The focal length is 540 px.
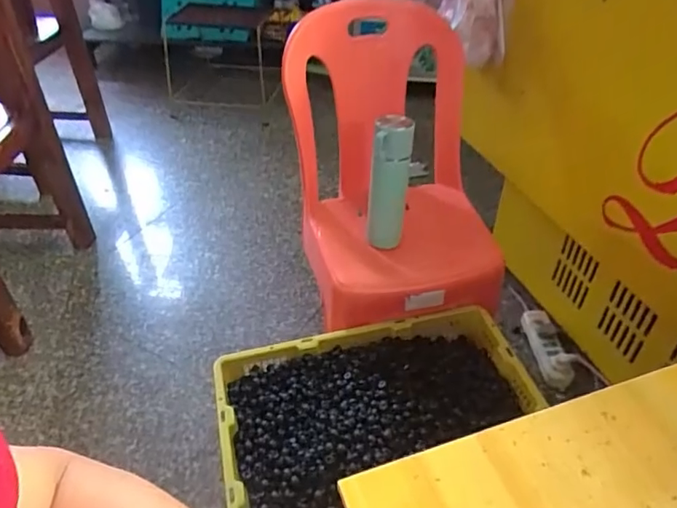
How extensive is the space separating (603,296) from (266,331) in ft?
2.32

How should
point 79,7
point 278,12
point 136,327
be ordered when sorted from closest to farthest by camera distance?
point 136,327, point 278,12, point 79,7

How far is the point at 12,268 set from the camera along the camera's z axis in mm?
1362

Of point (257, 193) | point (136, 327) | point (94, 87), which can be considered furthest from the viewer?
point (94, 87)

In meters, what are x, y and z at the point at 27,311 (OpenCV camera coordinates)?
(-0.732, 0.136, 1.269)

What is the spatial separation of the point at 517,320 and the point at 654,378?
0.76 meters

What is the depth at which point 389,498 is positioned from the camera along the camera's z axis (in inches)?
16.21

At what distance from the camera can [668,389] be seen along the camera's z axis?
467 mm

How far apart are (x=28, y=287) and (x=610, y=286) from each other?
4.360 feet

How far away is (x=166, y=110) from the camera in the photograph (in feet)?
6.66

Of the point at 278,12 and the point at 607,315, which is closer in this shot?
the point at 607,315

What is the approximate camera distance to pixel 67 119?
1824mm

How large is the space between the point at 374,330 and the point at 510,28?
2.022 feet

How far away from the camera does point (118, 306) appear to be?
1.31 metres

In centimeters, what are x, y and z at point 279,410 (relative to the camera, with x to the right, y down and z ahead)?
(-9.1, 23.9, 82.3)

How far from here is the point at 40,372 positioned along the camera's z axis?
1.14 m

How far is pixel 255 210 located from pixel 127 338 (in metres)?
0.53

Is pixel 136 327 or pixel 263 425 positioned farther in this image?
pixel 136 327

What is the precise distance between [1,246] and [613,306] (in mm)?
1497

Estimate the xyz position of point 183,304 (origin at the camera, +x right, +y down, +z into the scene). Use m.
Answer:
(-0.379, 0.123, 1.315)

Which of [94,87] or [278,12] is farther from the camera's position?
[278,12]

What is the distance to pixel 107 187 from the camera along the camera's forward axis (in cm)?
171.7

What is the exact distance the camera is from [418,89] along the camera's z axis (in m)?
1.92
